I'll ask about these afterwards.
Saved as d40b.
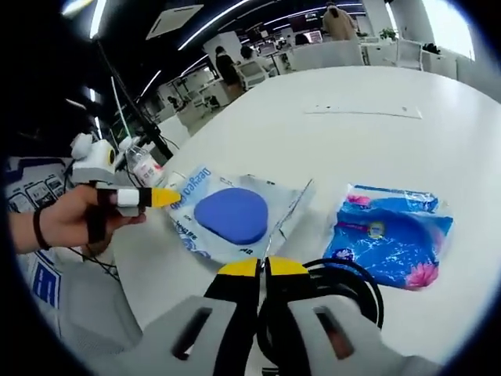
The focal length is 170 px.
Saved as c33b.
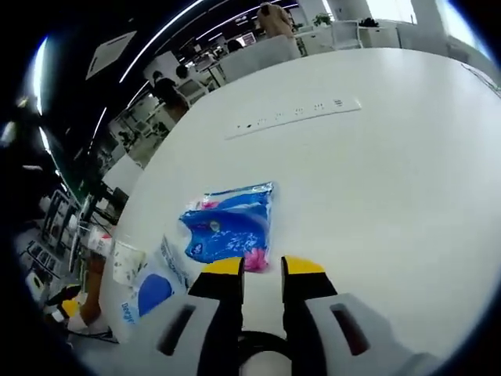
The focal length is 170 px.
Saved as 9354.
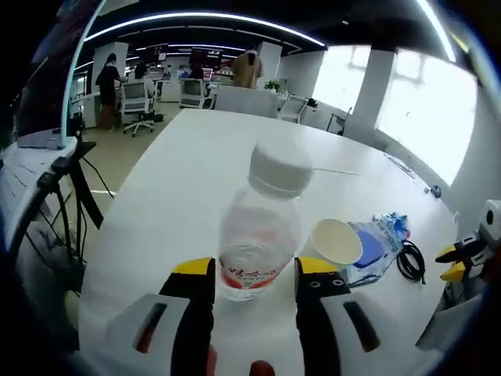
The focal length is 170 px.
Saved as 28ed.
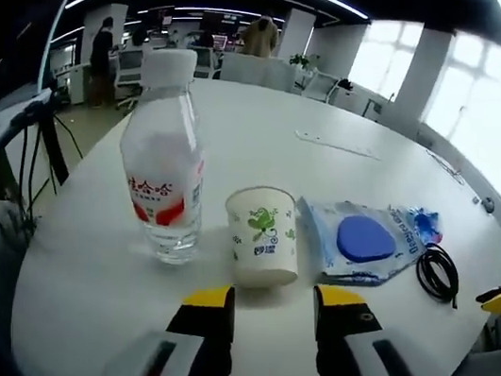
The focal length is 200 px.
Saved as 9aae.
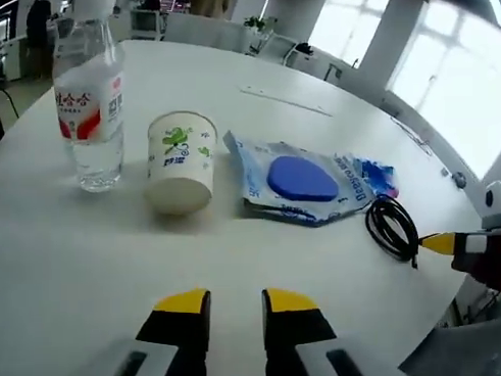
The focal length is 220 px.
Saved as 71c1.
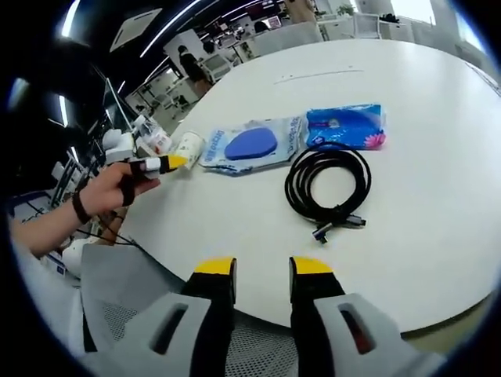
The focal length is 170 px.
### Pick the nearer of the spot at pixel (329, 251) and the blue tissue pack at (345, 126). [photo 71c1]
the spot at pixel (329, 251)

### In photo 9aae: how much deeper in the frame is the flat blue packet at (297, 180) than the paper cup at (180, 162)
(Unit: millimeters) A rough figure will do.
around 109 millimetres

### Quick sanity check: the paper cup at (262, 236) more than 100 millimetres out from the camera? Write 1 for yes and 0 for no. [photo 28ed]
1

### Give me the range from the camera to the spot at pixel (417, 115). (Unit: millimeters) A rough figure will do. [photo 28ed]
around 2005 millimetres

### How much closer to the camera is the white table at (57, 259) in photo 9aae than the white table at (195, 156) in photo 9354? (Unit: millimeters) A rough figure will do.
287 millimetres

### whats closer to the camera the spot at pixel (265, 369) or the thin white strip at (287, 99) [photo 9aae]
the spot at pixel (265, 369)

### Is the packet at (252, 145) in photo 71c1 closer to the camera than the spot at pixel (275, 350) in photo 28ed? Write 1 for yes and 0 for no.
0

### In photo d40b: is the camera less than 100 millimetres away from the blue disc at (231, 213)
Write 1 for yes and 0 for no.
0

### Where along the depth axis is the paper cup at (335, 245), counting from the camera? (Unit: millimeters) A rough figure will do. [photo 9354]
around 170 millimetres

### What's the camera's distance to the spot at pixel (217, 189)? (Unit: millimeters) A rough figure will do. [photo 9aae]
around 226 millimetres

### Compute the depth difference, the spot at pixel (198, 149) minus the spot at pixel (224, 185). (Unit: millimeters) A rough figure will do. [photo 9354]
around 107 millimetres

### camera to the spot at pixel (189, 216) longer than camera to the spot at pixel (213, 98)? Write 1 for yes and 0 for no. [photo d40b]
0

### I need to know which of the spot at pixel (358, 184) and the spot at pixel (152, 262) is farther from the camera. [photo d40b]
the spot at pixel (152, 262)

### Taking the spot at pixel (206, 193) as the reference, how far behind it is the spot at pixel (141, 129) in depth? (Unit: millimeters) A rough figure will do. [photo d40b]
around 268 millimetres

